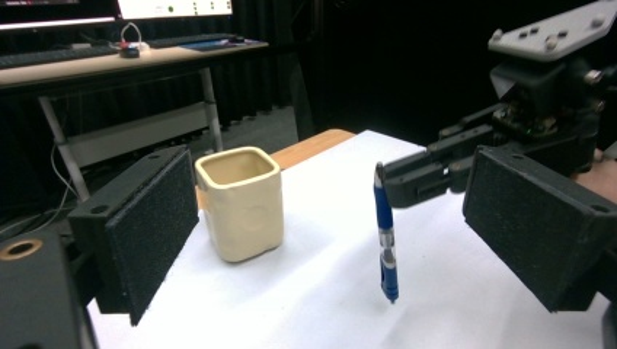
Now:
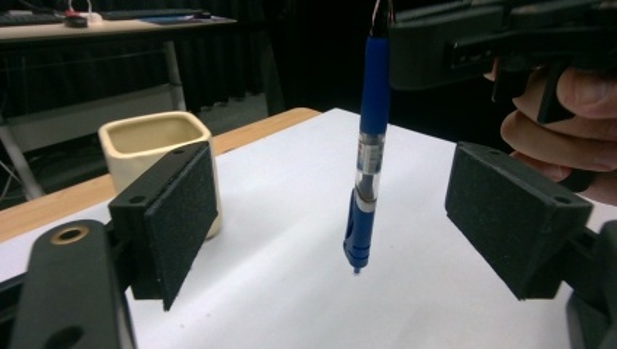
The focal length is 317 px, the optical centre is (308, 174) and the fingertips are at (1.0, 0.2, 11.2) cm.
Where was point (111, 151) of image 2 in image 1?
[210, 183]
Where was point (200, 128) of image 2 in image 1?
[270, 162]
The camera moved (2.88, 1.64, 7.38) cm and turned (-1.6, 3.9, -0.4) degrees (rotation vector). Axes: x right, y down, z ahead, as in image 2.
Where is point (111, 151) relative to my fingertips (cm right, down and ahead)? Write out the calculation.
Match in image 1: (210, 183)
Lens distortion: small
Without the rotation = (210, 183) rotated by (1.6, -3.9, 0.4) degrees = (186, 173)
Parallax in x = 186 - 111 = 75 px
Pixels from centre = 186 - 308 = -122 px
Depth = (focal length · move right - pixels from centre · move ahead) / parallax = (317 · 2.88 - (-122) · 7.38) / 75 = (912.96 - (-900.36)) / 75 = 1813.32 / 75 = 24.2 cm
Right of the camera = (x - centre x) · depth / focal length = (111 - 308) · 24.2 / 317 = -15.0 cm
Down from the camera = (y - centre y) · depth / focal length = (151 - 174) · 24.2 / 317 = -1.8 cm
From the fingertips = (right, down, depth) - fingertips = (-15.0, -1.8, 24.2) - (1.0, 0.2, 11.2) = (-16.0, -2.0, 13.0) cm
Would closing now pinch that exact spot? no
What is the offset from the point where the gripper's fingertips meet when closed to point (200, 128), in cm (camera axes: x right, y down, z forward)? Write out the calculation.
Match in image 1: (270, 162)
Lens distortion: small
Without the rotation = (270, 162) rotated by (1.6, -3.9, 0.4) degrees = (248, 153)
Parallax in x = 248 - 200 = 48 px
Pixels from centre = 248 - 308 = -60 px
Depth = (focal length · move right - pixels from centre · move ahead) / parallax = (317 · 2.88 - (-60) · 7.38) / 48 = (912.96 - (-442.8)) / 48 = 1355.76 / 48 = 28.2 cm
Right of the camera = (x - centre x) · depth / focal length = (200 - 308) · 28.2 / 317 = -9.6 cm
Down from the camera = (y - centre y) · depth / focal length = (128 - 174) · 28.2 / 317 = -4.1 cm
From the fingertips = (right, down, depth) - fingertips = (-9.6, -4.1, 28.2) - (1.0, 0.2, 11.2) = (-10.6, -4.3, 17.0) cm
Would closing now pinch that exact spot? no
